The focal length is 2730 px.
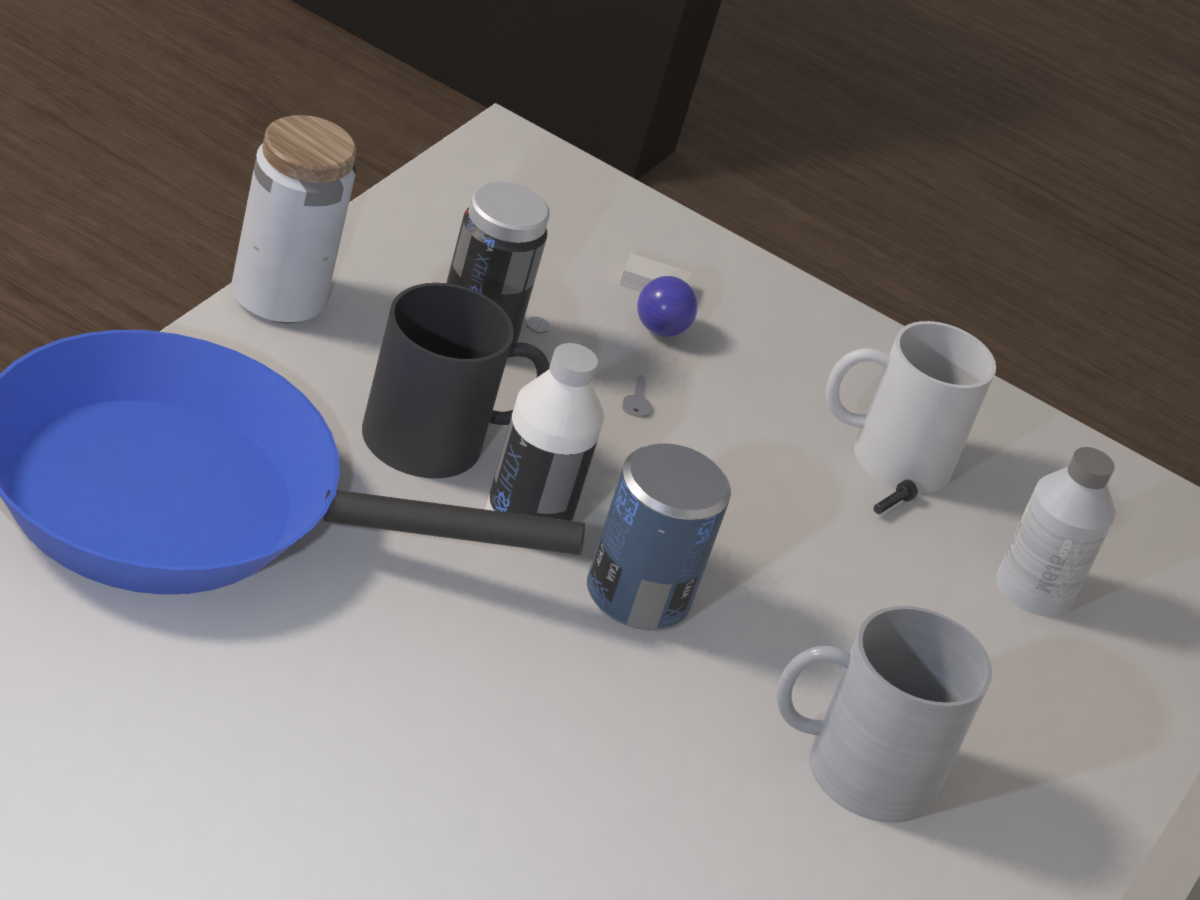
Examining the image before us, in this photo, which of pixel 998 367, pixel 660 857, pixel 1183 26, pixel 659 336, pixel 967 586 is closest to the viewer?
pixel 660 857

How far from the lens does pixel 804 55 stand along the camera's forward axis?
3744 millimetres

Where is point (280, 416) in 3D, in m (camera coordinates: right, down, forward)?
(-0.220, -0.023, 1.885)

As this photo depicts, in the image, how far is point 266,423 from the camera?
6.199ft

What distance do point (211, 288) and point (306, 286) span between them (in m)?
1.072

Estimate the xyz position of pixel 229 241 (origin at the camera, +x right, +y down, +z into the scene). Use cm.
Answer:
(-42.1, -23.7, 310.6)

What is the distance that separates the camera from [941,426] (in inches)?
78.55

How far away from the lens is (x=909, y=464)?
2.018 metres

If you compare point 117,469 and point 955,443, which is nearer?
point 117,469

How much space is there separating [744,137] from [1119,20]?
0.803 m

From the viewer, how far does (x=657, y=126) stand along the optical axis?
11.029ft

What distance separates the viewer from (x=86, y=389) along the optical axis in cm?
187.8

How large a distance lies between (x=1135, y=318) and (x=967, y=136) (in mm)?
396

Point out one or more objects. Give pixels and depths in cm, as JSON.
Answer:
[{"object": "pan", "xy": [191, 466], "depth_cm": 185.8}, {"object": "ball", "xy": [667, 306], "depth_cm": 207.8}]

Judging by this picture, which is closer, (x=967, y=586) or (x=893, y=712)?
(x=893, y=712)

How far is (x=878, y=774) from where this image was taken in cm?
173.8

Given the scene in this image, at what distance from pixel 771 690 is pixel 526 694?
17.3 cm

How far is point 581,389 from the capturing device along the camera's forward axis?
181.9cm
